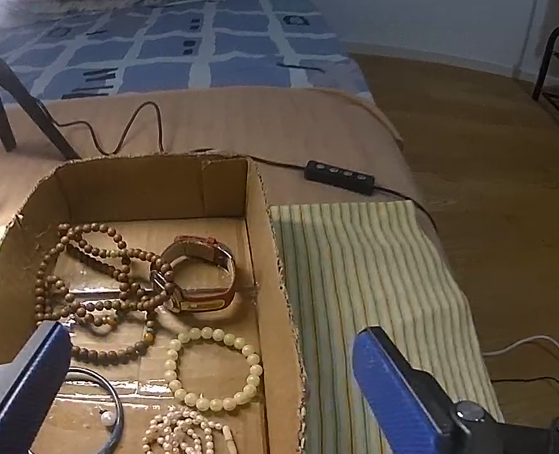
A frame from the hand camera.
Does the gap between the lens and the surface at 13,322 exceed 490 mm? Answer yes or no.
no
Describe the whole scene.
An open cardboard box holding beaded jewellery and a brown strap-like band sits on a tan surface beside a green and cream striped cloth. Behind it are a blue and white patterned fabric and a black cable with a small button controller. A wooden floor is visible on the right, and blue-and-black gripper fingers show at the bottom of the view.
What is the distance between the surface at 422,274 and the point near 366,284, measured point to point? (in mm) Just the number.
52
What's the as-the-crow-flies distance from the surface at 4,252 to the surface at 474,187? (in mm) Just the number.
1066
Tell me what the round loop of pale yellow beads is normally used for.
Wearing on the wrist as jewellery.
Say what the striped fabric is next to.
The striped fabric is next to an open cardboard box.
